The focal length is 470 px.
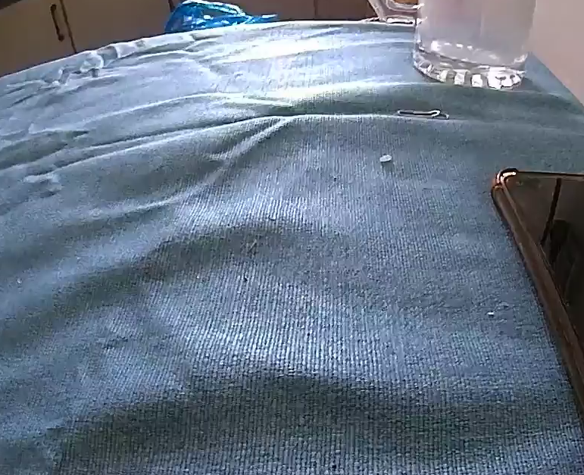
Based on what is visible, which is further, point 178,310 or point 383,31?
point 383,31

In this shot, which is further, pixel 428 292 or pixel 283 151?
pixel 283 151

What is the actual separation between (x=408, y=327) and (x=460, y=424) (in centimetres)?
3.5

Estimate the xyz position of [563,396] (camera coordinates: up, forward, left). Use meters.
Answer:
(-0.043, 0.113, -0.080)

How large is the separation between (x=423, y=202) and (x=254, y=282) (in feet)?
0.251

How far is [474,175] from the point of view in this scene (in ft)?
0.646

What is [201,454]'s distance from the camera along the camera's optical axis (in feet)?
0.360

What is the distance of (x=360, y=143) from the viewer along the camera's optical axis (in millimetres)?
218

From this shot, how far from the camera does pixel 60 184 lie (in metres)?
0.220

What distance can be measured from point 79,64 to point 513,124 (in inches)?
14.61

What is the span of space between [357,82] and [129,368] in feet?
0.718

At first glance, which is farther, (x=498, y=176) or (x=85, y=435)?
(x=498, y=176)

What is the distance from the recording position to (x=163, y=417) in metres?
0.119

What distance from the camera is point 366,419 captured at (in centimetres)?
11.4

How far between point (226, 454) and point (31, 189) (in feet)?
0.615

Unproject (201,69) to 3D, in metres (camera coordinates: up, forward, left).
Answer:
(0.124, 0.320, 0.066)

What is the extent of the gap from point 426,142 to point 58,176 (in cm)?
18.8

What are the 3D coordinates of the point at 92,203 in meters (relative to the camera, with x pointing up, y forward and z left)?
(0.019, 0.202, 0.092)

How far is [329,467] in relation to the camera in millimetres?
105

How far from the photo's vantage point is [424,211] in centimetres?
17.9

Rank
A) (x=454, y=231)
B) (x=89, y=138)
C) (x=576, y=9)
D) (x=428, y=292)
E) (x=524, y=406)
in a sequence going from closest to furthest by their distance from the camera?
(x=524, y=406) < (x=428, y=292) < (x=454, y=231) < (x=89, y=138) < (x=576, y=9)

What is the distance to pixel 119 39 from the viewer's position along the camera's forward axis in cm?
126.3

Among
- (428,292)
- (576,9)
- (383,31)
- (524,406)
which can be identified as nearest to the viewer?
(524,406)
